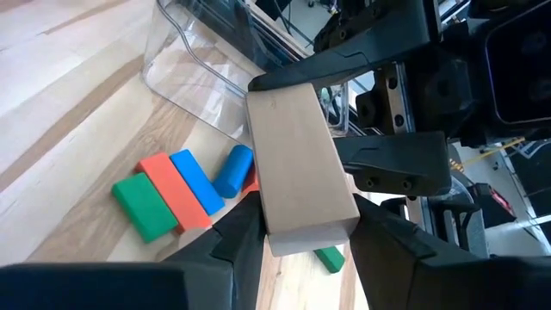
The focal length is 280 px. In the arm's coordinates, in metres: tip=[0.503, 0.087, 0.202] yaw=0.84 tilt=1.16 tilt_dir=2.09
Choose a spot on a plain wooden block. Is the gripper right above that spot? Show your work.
Plain wooden block: pixel (300, 168)
Going straight down, the gripper lands at: (306, 204)
Error right in the picture ≈ -0.013 m
Error up in the picture ≈ 0.004 m
Picture right, in the arm's axes = (cos(yaw), sin(yaw)) = (cos(0.84), sin(0.84)) = (0.667, 0.745)
Picture up, in the arm's axes = (-sin(yaw), cos(yaw)) = (-0.745, 0.667)
Move = error right × picture right + error up × picture up = -0.013 × (0.667, 0.745) + 0.004 × (-0.745, 0.667) = (-0.012, -0.007) m
Goal = tip + move = (0.503, 0.087) + (-0.012, -0.007) = (0.491, 0.080) m
Distance to move = √((-0.012)² + (-0.007)²) = 0.014 m
Lined up (within 0.02 m)? 0.014 < 0.02, so yes
